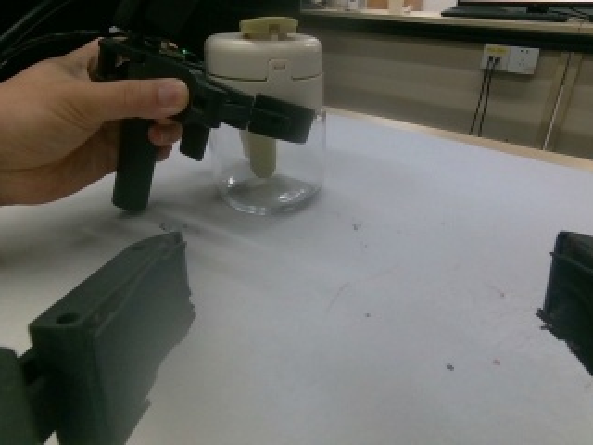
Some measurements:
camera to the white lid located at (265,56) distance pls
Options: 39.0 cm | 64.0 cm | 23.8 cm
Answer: 23.8 cm
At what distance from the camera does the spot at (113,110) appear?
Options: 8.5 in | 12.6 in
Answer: 8.5 in
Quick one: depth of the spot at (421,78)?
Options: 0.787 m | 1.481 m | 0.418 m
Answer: 1.481 m
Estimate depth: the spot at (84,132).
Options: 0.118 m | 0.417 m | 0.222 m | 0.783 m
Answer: 0.222 m
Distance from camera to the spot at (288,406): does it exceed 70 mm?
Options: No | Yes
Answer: Yes
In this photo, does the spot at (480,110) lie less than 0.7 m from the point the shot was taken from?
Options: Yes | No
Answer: No
